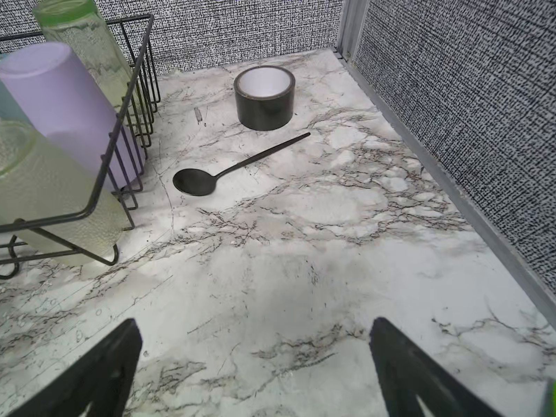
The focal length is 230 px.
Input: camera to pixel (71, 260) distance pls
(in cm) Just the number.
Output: 23.3
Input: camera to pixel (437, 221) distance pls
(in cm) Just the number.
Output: 27.7
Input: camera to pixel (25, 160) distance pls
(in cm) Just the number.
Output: 14.1
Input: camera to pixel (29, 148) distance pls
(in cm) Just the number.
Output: 14.4
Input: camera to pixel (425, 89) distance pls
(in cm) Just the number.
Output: 39.1
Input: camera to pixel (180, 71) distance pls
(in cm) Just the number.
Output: 49.3
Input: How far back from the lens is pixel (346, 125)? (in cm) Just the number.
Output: 36.7
